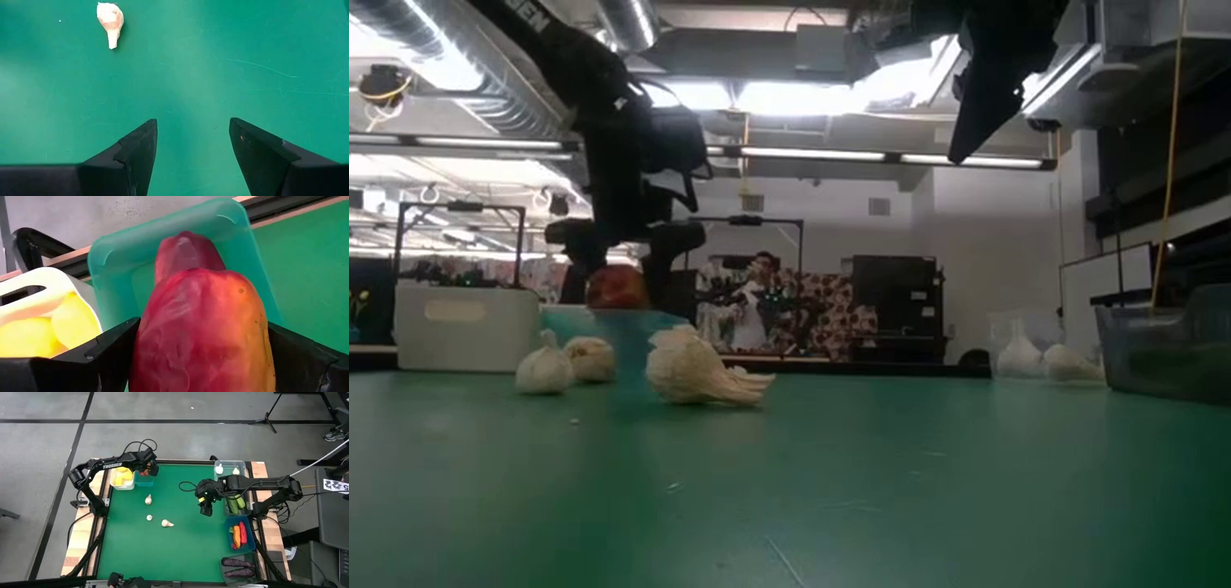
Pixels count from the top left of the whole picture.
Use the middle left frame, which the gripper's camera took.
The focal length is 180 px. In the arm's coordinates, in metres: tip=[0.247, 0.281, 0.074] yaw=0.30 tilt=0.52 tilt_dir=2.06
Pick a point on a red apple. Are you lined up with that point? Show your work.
Red apple: at (203, 331)
Spot straight below the gripper: (192, 326)
Offset right in the image: about 0.005 m
Offset up in the image: about -0.001 m
Image right, in the arm's axes = (cos(yaw), sin(yaw)) = (cos(0.30), sin(0.30)) = (0.955, 0.296)
Image up, in the arm's axes = (-sin(yaw), cos(yaw)) = (-0.296, 0.955)
Move = offset right * image right + offset up * image up = 0.005 * (0.955, 0.296) + (-0.001) * (-0.296, 0.955) = (0.005, 0.001) m
New position = tip + move = (0.247, 0.281) + (0.005, 0.001) = (0.252, 0.282) m
Distance to move = sqrt(0.005^2 + 0.001^2) = 0.005 m
Lined up (within 0.02 m)? 0.005 < 0.02, so yes
